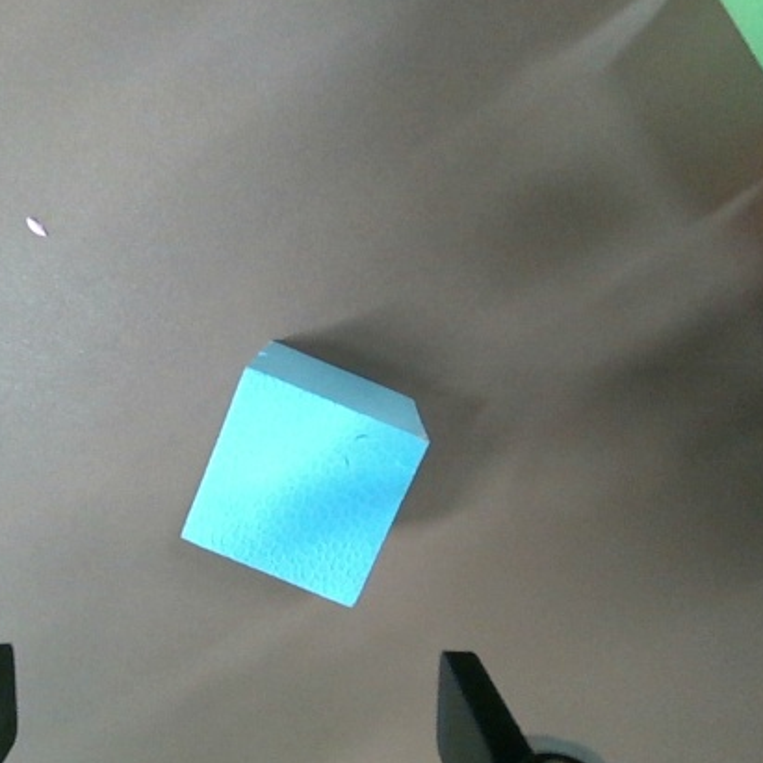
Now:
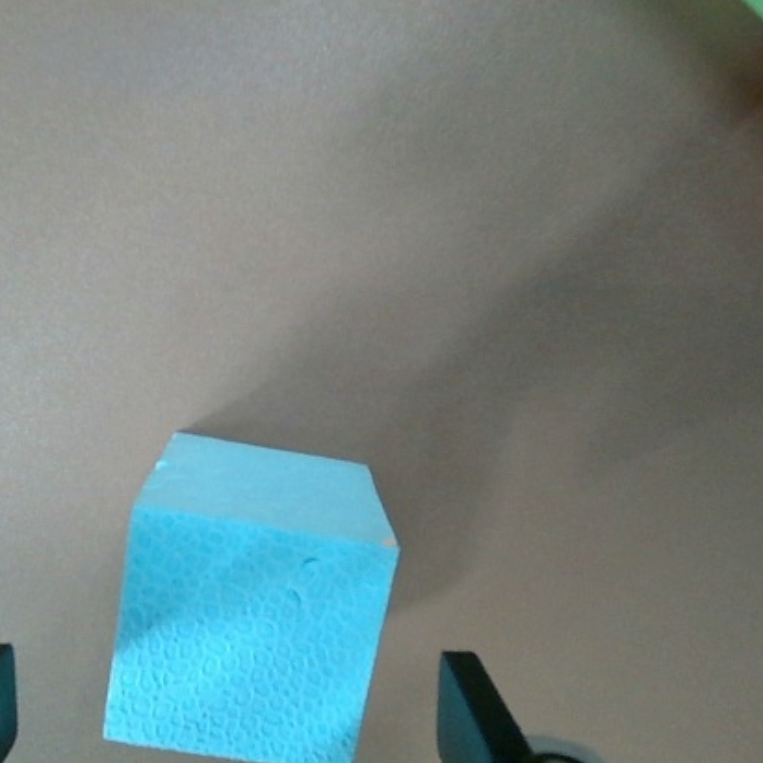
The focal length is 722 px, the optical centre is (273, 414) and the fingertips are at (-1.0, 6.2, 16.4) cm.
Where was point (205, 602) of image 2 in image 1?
[279, 450]
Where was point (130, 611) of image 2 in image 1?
[224, 446]
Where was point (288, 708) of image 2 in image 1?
[321, 544]
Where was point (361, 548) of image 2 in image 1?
[401, 435]
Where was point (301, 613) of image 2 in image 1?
[348, 473]
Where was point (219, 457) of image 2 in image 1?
[305, 362]
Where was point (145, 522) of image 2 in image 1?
[250, 382]
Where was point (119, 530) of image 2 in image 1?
[219, 401]
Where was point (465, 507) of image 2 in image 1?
[482, 449]
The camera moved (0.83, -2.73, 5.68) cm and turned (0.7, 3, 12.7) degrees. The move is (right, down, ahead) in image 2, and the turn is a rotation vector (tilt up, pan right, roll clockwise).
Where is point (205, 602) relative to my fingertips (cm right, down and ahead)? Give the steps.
Match in image 1: (279, 450)
Lens distortion: small
With the camera's turn undone = (279, 450) rotated by (-0.7, -3, -12.7) degrees = (250, 461)
Disparity in y = 461 - 602 = -141 px
Pixels from centre = 461 - 414 = 47 px
Depth = (focal length * move down - pixels from centre * move ahead) / disparity = (722 * (-2.73) - 47 * 5.68) / (-141) = (-1971.06 - 266.96) / (-141) = -2238.02 / (-141) = 15.9 cm
Right of the camera = (x - centre x) * depth / focal length = (205 - 273) * 15.9 / 722 = -1.5 cm
Down from the camera = (y - centre y) * depth / focal length = (602 - 414) * 15.9 / 722 = 4.1 cm
From the fingertips = (right, down, depth) - fingertips = (-1.5, 4.1, 15.9) - (-1.0, 6.2, 16.4) = (-0.5, -2.1, -0.5) cm
Is that point where the fingertips would close? no
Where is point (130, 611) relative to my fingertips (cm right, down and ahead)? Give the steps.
Match in image 1: (224, 446)
Lens distortion: small
With the camera's turn undone = (224, 446) rotated by (-0.7, -3, -12.7) degrees = (195, 469)
Disparity in y = 469 - 611 = -142 px
Pixels from centre = 469 - 414 = 55 px
Depth = (focal length * move down - pixels from centre * move ahead) / disparity = (722 * (-2.73) - 55 * 5.68) / (-142) = (-1971.06 - 312.4) / (-142) = -2283.46 / (-142) = 16.1 cm
Right of the camera = (x - centre x) * depth / focal length = (130 - 273) * 16.1 / 722 = -3.2 cm
Down from the camera = (y - centre y) * depth / focal length = (611 - 414) * 16.1 / 722 = 4.4 cm
From the fingertips = (right, down, depth) - fingertips = (-3.2, 4.4, 16.1) - (-1.0, 6.2, 16.4) = (-2.2, -1.8, -0.3) cm
Is that point where the fingertips would close? no
